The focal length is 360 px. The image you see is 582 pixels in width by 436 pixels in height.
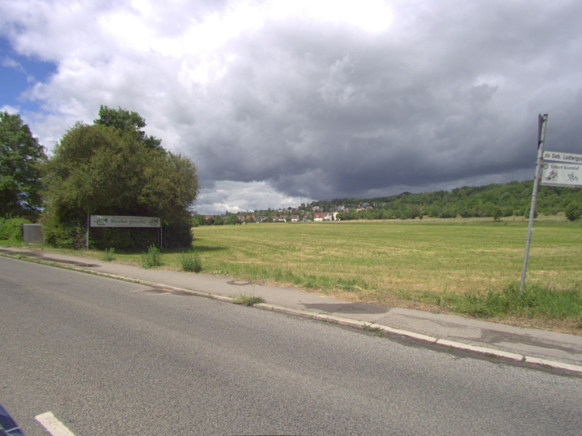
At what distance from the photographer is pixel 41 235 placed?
23420 mm

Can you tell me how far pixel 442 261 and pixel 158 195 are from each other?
18.0 meters

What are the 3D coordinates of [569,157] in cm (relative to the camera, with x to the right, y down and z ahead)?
(494, -105, 674)

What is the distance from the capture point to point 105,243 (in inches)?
899

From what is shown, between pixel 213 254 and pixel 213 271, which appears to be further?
pixel 213 254

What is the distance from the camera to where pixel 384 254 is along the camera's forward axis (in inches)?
903

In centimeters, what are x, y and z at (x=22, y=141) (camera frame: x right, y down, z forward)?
(-3017, -843, 3919)

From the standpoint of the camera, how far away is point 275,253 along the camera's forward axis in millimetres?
25090

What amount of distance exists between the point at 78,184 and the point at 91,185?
77cm

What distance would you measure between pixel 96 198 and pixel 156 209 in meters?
3.80

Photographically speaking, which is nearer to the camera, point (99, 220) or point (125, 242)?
point (99, 220)

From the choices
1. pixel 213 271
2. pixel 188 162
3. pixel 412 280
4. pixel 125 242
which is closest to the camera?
pixel 412 280

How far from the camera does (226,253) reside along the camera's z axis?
85.7 feet

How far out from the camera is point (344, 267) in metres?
13.1

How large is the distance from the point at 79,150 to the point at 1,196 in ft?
86.6

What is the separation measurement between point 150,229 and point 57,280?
1520 cm

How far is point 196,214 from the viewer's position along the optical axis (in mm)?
27436

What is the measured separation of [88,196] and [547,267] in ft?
72.4

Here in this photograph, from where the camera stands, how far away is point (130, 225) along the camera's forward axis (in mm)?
23503

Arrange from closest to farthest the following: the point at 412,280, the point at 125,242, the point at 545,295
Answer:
the point at 545,295 < the point at 412,280 < the point at 125,242

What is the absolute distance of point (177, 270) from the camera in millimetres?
12403

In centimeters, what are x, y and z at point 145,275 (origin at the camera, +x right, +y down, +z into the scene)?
(-469, 181, 1141)

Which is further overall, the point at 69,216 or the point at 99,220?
the point at 69,216
